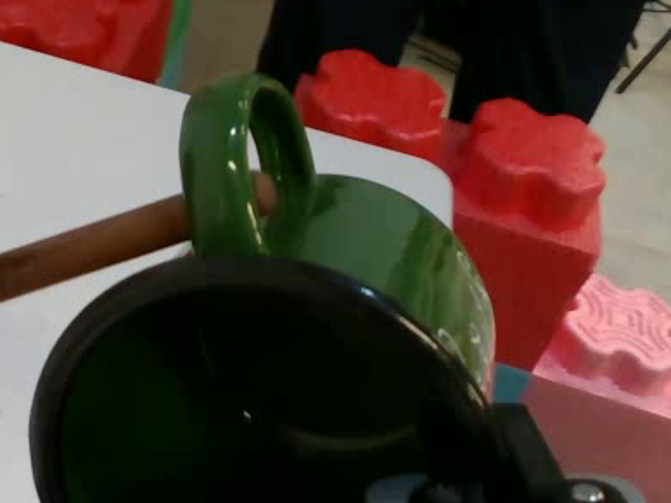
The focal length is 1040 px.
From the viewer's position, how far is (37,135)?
0.679m

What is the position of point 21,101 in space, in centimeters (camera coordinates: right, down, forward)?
(-21.1, -10.2, 70.2)

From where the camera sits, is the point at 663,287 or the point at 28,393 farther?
the point at 663,287

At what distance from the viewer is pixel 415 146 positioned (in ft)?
2.917

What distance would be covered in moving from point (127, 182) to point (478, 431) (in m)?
0.536

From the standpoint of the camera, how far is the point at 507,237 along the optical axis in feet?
2.887

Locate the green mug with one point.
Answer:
(253, 457)

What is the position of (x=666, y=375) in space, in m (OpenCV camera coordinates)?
(0.315, 0.119, 1.015)

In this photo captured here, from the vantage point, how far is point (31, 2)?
0.900 metres

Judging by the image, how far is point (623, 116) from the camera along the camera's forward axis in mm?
2212

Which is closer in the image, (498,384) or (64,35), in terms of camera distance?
(64,35)

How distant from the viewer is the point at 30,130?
682mm

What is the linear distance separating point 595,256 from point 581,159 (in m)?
0.083

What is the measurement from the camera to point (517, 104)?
93.9 cm

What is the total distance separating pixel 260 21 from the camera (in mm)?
2044

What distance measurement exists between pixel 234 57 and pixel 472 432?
5.943 feet

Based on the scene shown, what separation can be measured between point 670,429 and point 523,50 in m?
0.430

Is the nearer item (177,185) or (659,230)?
(177,185)
